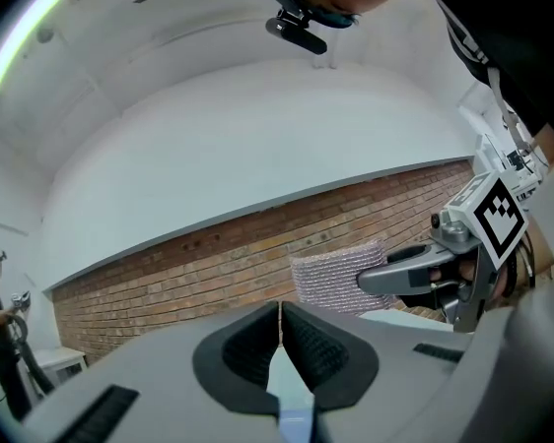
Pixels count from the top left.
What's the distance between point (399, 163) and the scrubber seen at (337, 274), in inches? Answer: roughly 42.5 inches
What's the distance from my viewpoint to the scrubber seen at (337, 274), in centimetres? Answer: The depth is 15.0 centimetres.
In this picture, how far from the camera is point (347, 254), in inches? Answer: The camera is 5.8 inches from point (347, 254).
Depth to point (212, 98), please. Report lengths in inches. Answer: About 39.4 inches.
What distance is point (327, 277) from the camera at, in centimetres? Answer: 15.5 centimetres from the camera.
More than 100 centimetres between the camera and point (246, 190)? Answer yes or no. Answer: no
